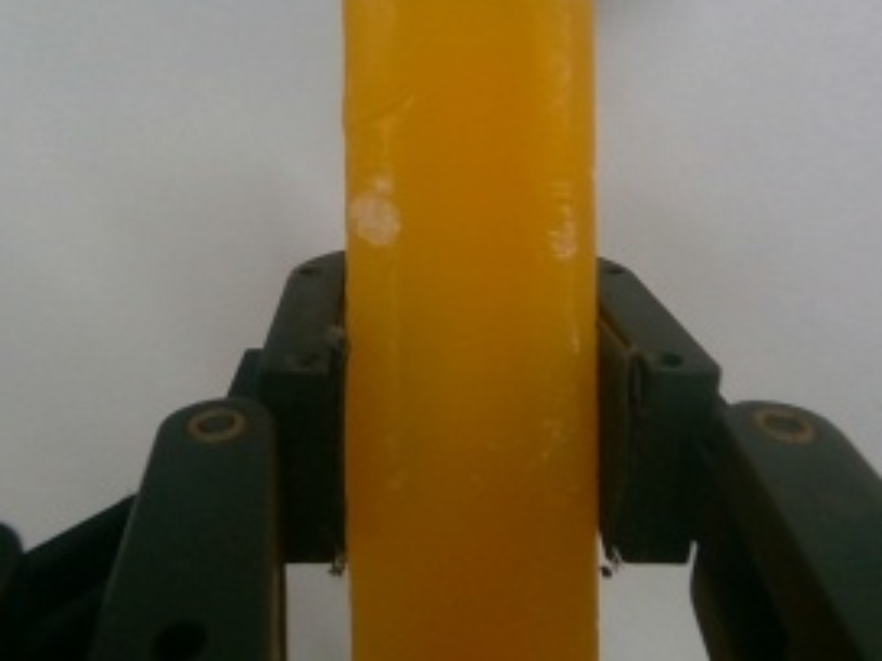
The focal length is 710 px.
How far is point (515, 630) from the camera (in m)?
0.085
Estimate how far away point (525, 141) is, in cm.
8.5
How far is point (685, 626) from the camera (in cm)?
19.5
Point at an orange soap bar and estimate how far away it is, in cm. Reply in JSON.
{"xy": [470, 301], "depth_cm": 8.6}
